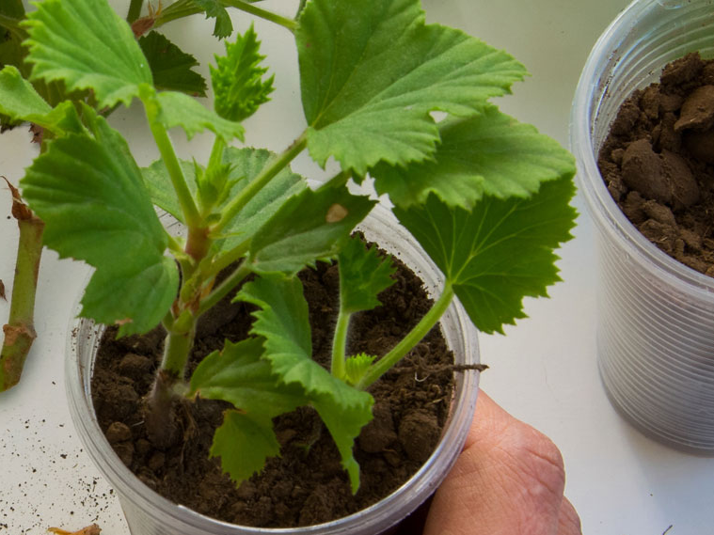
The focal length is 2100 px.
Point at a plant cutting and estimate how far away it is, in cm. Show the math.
Position in the image: (280, 222)
Endpoints: (26, 199), (557, 244)
Size in pixels = sqrt((557 - 26)^2 + (244 - 199)^2) = 533 px
Real size: about 8.1 cm
Distance = focal length * real size / size in pixels = 2100 * 8.1 / 533 = 31.9 cm
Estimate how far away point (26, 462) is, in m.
0.46
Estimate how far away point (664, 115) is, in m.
0.45
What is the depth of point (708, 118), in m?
0.44
